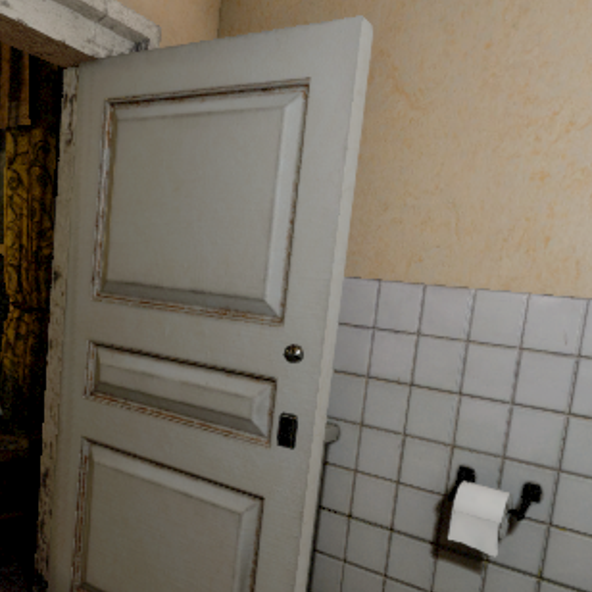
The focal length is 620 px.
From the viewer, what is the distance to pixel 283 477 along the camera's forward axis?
5.80 ft

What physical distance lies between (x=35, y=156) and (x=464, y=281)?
2196 mm

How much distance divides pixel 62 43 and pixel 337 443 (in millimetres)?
1717

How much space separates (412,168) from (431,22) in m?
0.49

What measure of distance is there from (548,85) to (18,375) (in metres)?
2.77

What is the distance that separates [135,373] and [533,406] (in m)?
1.34

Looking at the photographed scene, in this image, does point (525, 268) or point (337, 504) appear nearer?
point (525, 268)

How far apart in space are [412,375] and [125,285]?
107cm

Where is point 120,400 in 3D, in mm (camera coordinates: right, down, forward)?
(-637, 385, 2154)

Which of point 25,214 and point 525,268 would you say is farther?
point 25,214

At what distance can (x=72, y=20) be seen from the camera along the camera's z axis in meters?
2.13

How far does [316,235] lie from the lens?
1.76 m

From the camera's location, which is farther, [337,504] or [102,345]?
[337,504]

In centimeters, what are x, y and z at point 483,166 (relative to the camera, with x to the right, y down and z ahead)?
(62, -42, 217)

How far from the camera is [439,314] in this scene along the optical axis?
2212 mm

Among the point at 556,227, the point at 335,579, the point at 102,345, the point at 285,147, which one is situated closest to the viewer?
the point at 285,147

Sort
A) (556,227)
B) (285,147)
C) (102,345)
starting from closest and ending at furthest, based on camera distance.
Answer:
(285,147), (556,227), (102,345)

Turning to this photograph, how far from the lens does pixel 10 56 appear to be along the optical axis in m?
3.19

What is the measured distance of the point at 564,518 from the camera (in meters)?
1.96

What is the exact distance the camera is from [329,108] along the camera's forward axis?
5.76 feet

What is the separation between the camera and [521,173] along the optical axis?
2103mm

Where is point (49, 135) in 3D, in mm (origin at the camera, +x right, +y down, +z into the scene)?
(-1234, -776, 3110)

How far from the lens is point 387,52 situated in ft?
7.78
